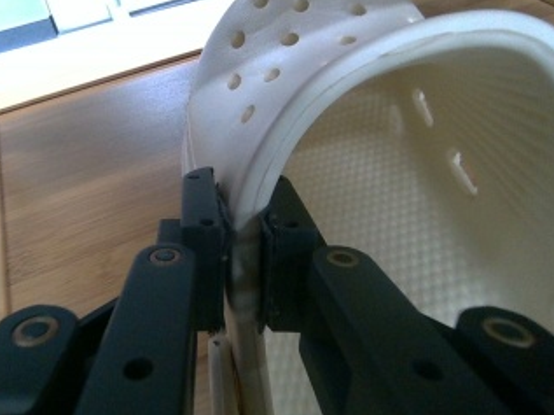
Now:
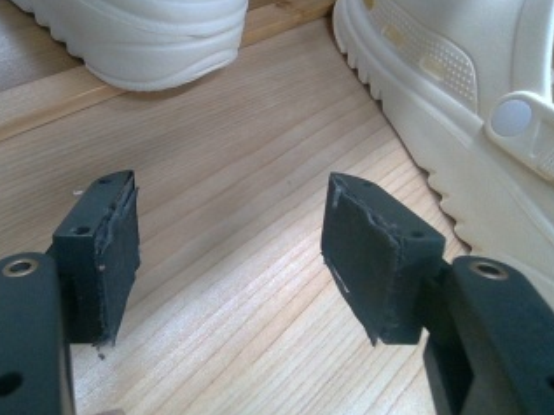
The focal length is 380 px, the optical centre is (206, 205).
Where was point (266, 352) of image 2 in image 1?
out of view
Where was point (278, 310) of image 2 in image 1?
out of view
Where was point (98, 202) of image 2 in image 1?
on the gripper
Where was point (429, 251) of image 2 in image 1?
on the gripper
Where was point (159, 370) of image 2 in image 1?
out of view
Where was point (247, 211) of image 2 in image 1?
out of view
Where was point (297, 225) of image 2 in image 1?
out of view
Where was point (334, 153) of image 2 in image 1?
out of view
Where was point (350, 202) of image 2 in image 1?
on the gripper
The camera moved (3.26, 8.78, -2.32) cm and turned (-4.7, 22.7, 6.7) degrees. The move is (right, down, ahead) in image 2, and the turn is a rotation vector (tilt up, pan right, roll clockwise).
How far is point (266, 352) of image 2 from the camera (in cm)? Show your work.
In image 1: out of view, so can't triangulate
Depth ≈ 14.5 cm
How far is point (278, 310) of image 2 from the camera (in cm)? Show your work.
In image 1: out of view, so can't triangulate
Depth ≈ 15.5 cm
